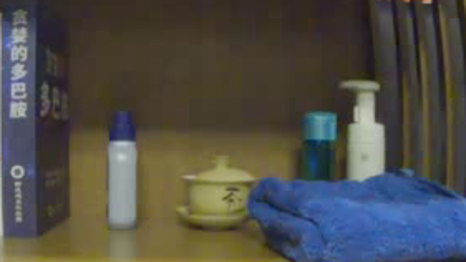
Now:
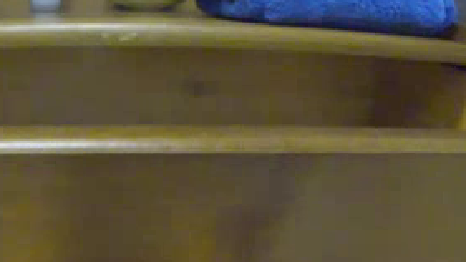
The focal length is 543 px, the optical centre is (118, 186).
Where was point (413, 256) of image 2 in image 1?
out of view
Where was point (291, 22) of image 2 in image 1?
out of view
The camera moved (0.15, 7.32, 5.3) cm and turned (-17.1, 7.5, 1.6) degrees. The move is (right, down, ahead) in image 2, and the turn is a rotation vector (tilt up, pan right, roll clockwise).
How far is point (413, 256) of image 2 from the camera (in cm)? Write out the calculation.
Same point in image 1: out of view, so can't triangulate
Estimated depth ≈ 14.2 cm
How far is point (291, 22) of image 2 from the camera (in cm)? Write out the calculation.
Same point in image 1: out of view, so can't triangulate
Estimated depth ≈ 32.5 cm
